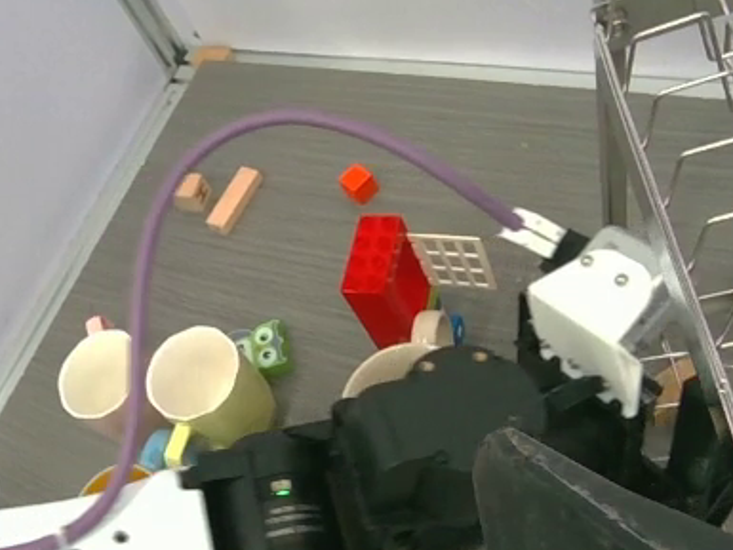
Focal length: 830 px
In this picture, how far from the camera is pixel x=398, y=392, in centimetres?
31.8 centimetres.
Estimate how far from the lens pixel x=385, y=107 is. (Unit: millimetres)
895 millimetres.
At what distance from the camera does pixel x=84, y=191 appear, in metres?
1.006 metres.
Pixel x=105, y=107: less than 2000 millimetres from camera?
Yes.
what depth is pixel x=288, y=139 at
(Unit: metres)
0.911 metres.
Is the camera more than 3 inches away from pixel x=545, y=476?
Yes.
